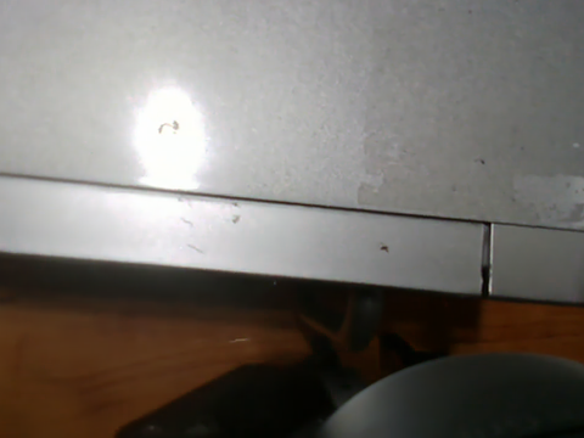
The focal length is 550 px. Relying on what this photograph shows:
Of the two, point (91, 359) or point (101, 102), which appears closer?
point (101, 102)

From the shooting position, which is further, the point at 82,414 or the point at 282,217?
the point at 82,414

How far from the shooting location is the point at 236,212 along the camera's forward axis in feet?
0.56

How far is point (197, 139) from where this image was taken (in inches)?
6.62

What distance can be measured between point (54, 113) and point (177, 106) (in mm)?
37

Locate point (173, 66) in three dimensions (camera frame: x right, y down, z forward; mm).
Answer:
(-37, -47, 168)

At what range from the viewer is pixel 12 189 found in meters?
0.16

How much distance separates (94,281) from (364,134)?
0.31m

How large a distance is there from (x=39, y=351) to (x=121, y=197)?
0.30 m

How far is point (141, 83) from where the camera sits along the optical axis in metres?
0.17

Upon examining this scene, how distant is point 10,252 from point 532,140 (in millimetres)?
166

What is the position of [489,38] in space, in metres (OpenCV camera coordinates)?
(0.063, -0.058, 0.181)

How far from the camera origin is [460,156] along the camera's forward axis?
0.584 ft

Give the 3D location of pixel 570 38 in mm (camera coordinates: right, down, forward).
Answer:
(90, -59, 185)

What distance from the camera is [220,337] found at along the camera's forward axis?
42.9 cm

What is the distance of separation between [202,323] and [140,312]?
0.05 meters

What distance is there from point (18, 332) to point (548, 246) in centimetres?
37.7

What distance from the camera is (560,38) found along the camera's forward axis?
184mm

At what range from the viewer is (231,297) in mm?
432

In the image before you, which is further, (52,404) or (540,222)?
(52,404)

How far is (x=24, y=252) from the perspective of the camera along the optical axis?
6.34 inches
